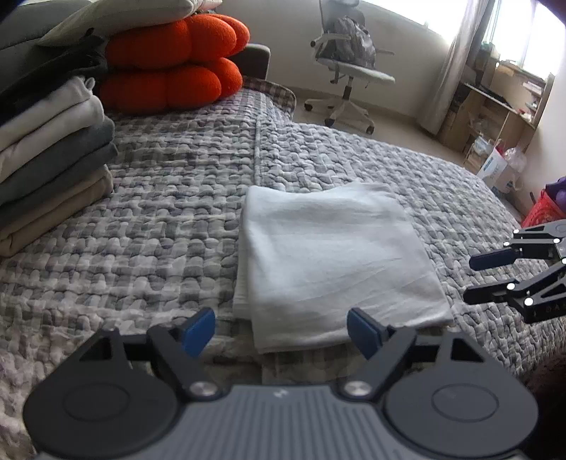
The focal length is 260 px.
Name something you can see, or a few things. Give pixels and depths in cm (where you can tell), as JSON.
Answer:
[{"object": "office chair", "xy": [350, 71], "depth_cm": 142.5}, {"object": "grey quilted bed", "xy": [177, 219], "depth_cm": 28.1}, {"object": "desk", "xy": [495, 110]}, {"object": "white garment", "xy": [328, 262], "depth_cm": 21.2}]

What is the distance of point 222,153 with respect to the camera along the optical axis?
0.383 meters

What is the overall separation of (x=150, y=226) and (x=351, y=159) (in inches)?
12.72

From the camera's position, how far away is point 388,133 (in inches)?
74.49

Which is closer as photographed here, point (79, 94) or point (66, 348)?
point (66, 348)

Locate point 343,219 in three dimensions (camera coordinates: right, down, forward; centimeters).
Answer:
(6.2, -3.0, 25.1)

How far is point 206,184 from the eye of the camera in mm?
333

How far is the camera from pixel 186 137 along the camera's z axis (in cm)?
41.1

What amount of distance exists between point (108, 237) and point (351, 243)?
256 mm

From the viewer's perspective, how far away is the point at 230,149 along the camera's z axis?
1.319ft

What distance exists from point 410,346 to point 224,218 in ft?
0.798

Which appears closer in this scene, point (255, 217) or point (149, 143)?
point (255, 217)

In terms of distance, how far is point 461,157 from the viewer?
201.0 cm

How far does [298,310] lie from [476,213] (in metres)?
0.417

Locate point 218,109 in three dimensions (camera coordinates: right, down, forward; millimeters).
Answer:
(-139, -318, 528)

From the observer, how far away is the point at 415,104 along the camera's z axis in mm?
2179

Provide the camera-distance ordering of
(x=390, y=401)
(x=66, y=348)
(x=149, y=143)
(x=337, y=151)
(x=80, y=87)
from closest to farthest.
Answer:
(x=390, y=401) < (x=66, y=348) < (x=80, y=87) < (x=149, y=143) < (x=337, y=151)

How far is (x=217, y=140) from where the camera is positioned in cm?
42.0
